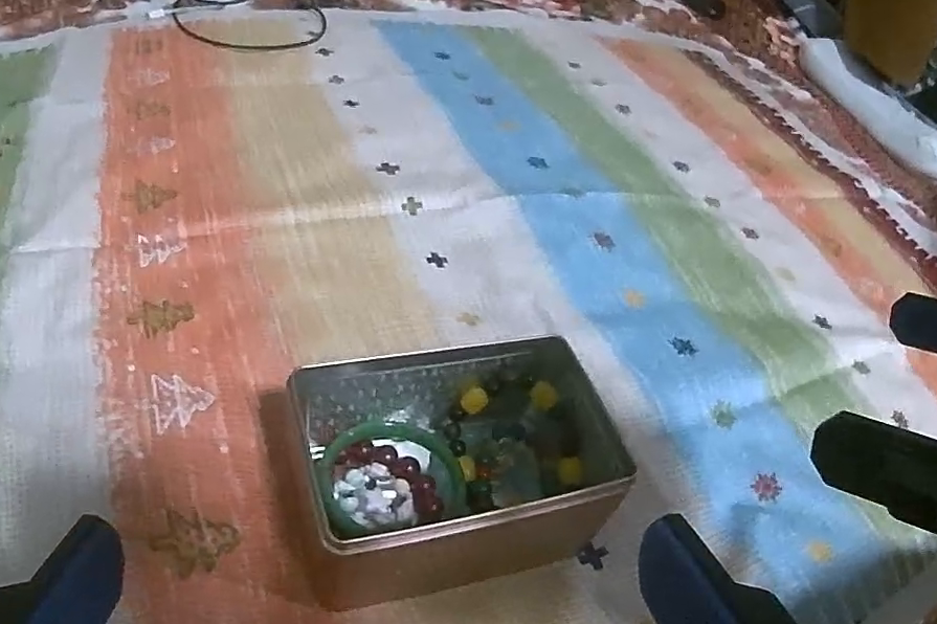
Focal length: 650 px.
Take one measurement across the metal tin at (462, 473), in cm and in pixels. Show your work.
True span ≈ 11.0 cm
Opposite edges: (437, 350), (484, 579)
Span in pixels = √((484 − 437)² + (579 − 350)²) = 234 px
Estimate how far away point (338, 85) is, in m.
0.602
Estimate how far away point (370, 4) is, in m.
0.778
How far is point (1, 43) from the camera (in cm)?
61.9
